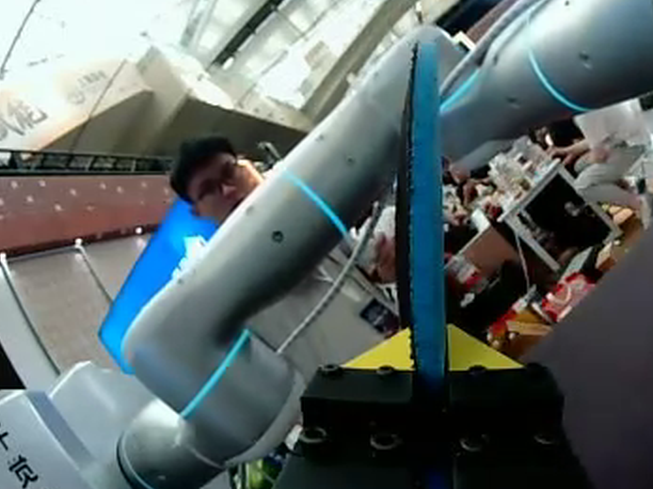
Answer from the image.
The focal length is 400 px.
Question: Would the point at (311, 113) be more than 980 centimetres from the camera in this shot?
Answer: no

Question: What's the z-distance of the point at (268, 29) from the camera, in centimetres?
Answer: about 581 centimetres

Question: Distance, the point at (305, 108) to the point at (268, 29), in centimetres?
Answer: about 190 centimetres

Question: In this image, is the point at (584, 360) over 30 centimetres away from the camera?
Answer: yes

Question: Distance of the point at (597, 194) from camera < 100 centimetres?
Answer: no

Question: Checking: how far is the point at (512, 207) from my camera right now, in centimetres?
Answer: about 232 centimetres

Question: Hey, which is nearer the camera, the point at (305, 108) or the point at (202, 111)?
Answer: the point at (202, 111)

